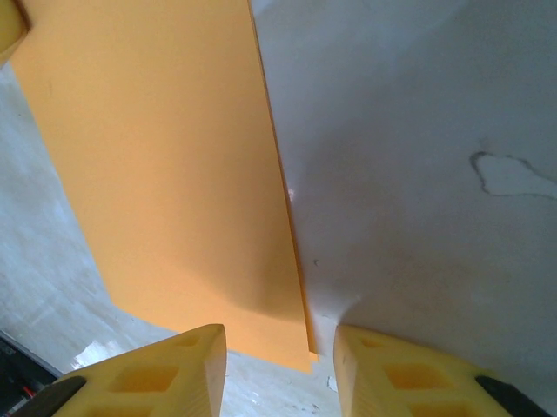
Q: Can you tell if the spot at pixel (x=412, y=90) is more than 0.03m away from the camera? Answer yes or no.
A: Yes.
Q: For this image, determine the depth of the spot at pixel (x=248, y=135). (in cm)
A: 7.6cm.
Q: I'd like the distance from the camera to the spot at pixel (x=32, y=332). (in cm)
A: 28.6cm.
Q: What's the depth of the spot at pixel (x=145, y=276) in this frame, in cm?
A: 13.3cm.
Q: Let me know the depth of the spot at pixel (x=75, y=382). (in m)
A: 0.062m.
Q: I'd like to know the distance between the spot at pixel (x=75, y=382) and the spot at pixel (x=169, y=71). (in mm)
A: 68mm.
